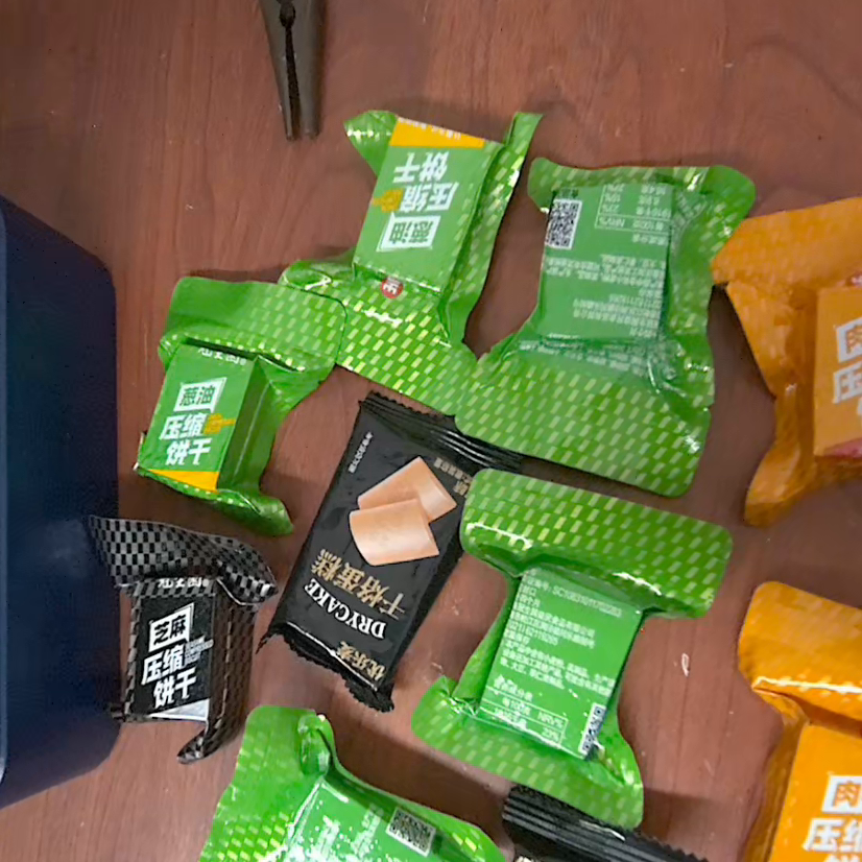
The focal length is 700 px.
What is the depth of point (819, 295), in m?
0.177
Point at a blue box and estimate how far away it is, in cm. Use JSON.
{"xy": [4, 640], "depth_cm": 20.2}
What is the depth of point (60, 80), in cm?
27.1
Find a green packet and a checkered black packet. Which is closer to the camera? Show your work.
Green packet: at (602, 561), depth ≈ 19.2 cm
Checkered black packet: at (198, 583), depth ≈ 22.2 cm
Depths: 19.2 < 22.2
Closer to the camera: green packet
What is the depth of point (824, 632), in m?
0.176
